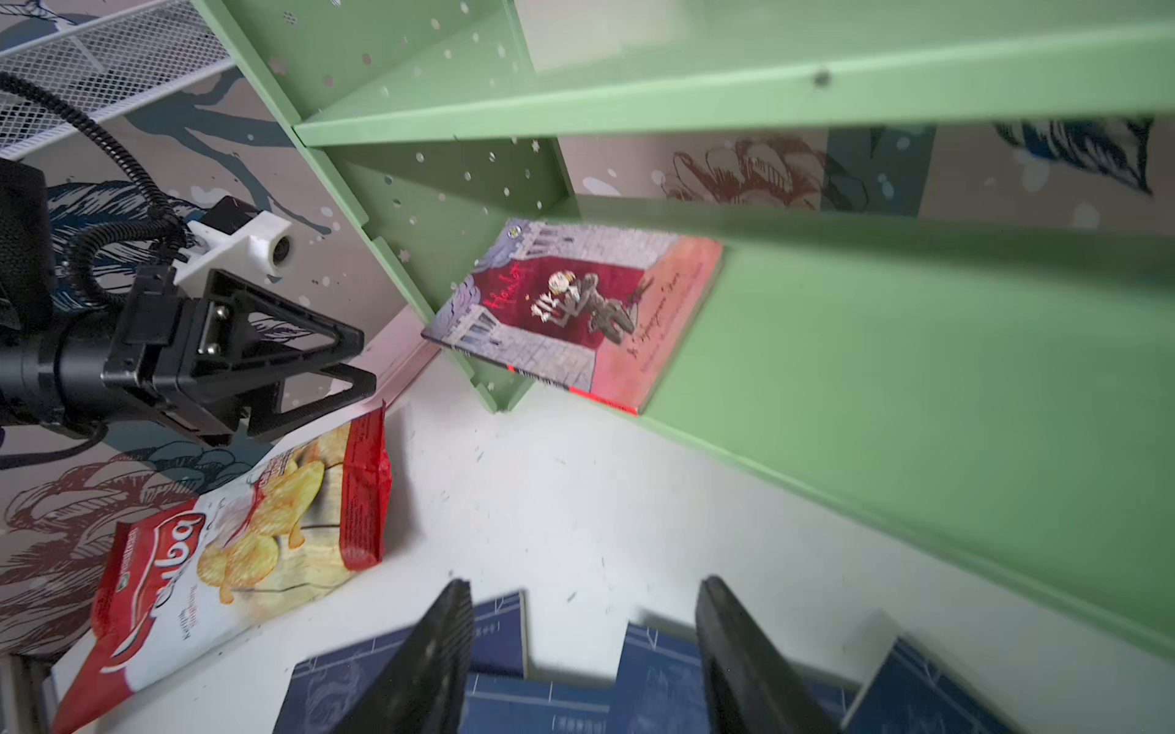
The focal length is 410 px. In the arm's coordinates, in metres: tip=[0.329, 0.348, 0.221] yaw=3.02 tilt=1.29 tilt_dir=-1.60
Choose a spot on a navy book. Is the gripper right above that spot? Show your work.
Navy book: at (912, 699)
Going straight down, the gripper lands at: (649, 681)
Gap right in the image ≈ 0.110 m
Gap up in the image ≈ 0.008 m (measured parallel to the ground, though from here the point appears below the landing spot)
Image right, in the arm's axes = (cos(yaw), sin(yaw)) = (cos(3.02), sin(3.02)) = (-0.993, 0.121)
Image up, in the arm's axes = (-sin(yaw), cos(yaw)) = (-0.121, -0.993)
Move = gap right · image right + gap up · image up = 0.110 · (-0.993, 0.121) + 0.008 · (-0.121, -0.993) = (-0.110, 0.005) m
New position = tip + move = (0.329, 0.348) + (-0.110, 0.005) = (0.219, 0.353) m
Distance to move = √((-0.110)² + 0.005²) = 0.110 m
Lined up (within 0.02 m)? 0.110 ≥ 0.02, so no
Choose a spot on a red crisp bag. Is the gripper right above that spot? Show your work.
Red crisp bag: at (254, 548)
Going straight down, the gripper lands at: (649, 681)
Gap right in the image ≈ -0.329 m
Gap up in the image ≈ 0.111 m
Image right, in the arm's axes = (cos(yaw), sin(yaw)) = (cos(3.02), sin(3.02)) = (-0.993, 0.121)
Image up, in the arm's axes = (-sin(yaw), cos(yaw)) = (-0.121, -0.993)
Move = gap right · image right + gap up · image up = -0.329 · (-0.993, 0.121) + 0.111 · (-0.121, -0.993) = (0.313, -0.150) m
New position = tip + move = (0.329, 0.348) + (0.313, -0.150) = (0.642, 0.198) m
Distance to move = √(0.313² + (-0.150)²) = 0.347 m
Lined up (within 0.02 m)? 0.347 ≥ 0.02, so no
